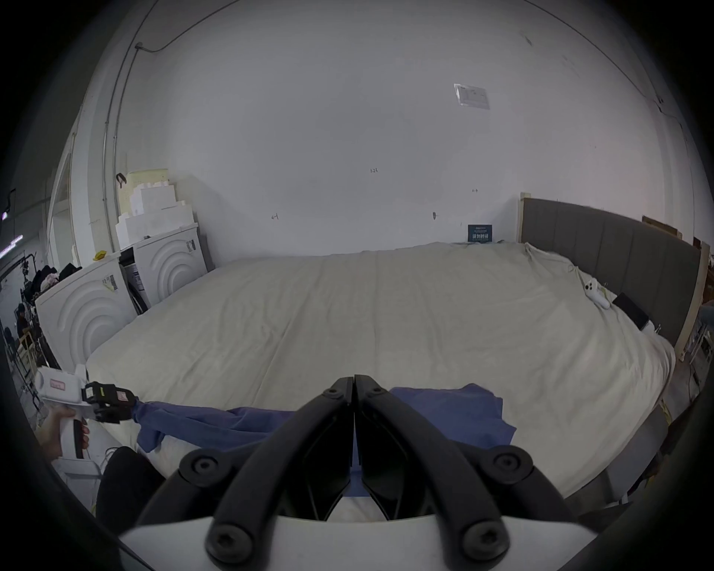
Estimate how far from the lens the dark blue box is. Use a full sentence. The estimated depth of the dark blue box from the camera is 46.4 inches.
